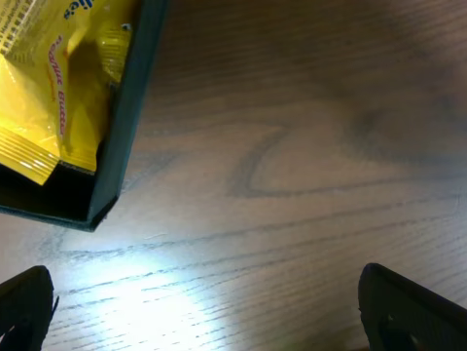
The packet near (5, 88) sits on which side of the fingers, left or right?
Left.
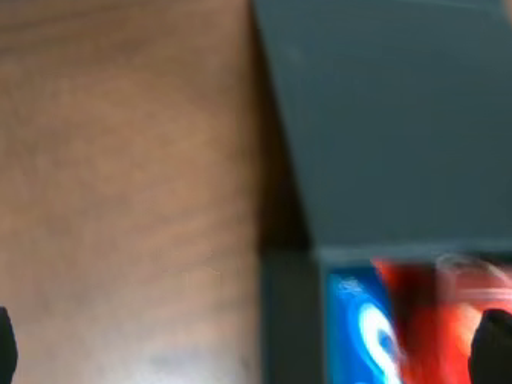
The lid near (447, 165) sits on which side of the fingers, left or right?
Right.
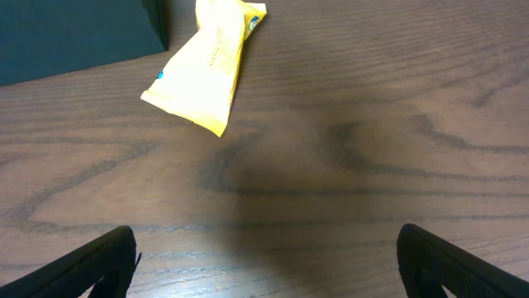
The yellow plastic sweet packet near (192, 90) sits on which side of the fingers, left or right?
Left.
